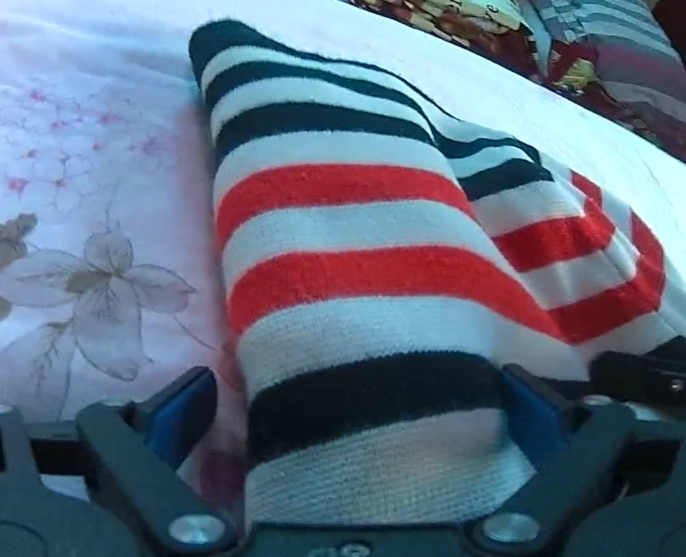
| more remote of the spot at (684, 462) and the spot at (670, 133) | The spot at (670, 133). |
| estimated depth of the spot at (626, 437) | 8 cm. |
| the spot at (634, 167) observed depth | 44 cm. |
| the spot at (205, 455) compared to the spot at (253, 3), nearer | The spot at (205, 455). |
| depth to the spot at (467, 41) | 115 cm. |
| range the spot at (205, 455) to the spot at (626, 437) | 11 cm. |
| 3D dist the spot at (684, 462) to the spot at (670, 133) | 158 cm. |
